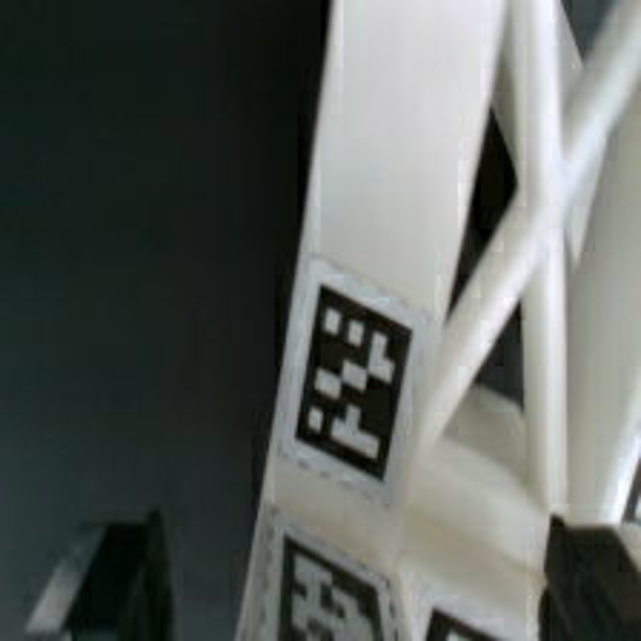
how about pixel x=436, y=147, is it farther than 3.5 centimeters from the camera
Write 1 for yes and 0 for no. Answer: 1
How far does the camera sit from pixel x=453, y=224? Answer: Roughly 8.6 centimeters from the viewpoint.
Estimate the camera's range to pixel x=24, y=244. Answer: 18.9 centimeters from the camera.
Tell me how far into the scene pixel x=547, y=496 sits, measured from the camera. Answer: It's 10.1 centimeters away.
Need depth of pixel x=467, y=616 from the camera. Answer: Estimated at 9.6 centimeters.
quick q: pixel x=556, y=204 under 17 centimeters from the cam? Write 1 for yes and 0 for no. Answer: 1
